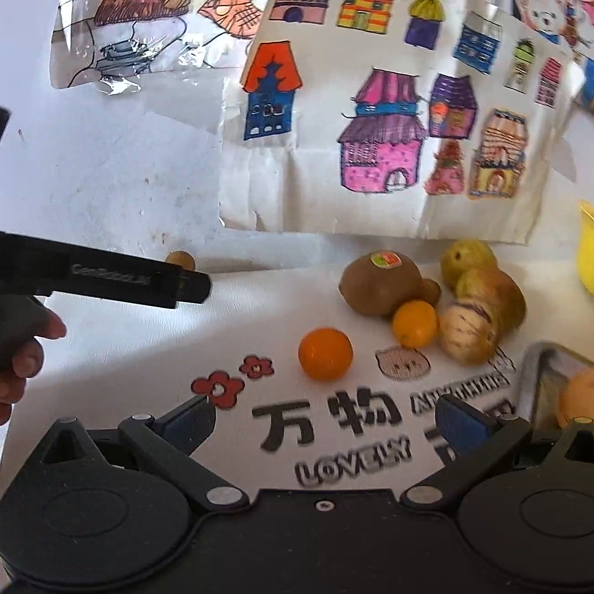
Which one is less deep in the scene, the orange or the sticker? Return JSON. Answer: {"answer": "orange"}
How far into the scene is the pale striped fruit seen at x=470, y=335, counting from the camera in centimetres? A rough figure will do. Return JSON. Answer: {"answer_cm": 21}
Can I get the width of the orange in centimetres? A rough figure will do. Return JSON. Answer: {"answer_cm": 3}
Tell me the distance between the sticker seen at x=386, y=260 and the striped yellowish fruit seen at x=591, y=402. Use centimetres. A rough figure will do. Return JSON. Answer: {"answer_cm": 18}
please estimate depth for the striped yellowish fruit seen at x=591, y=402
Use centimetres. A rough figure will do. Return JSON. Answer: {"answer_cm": 16}
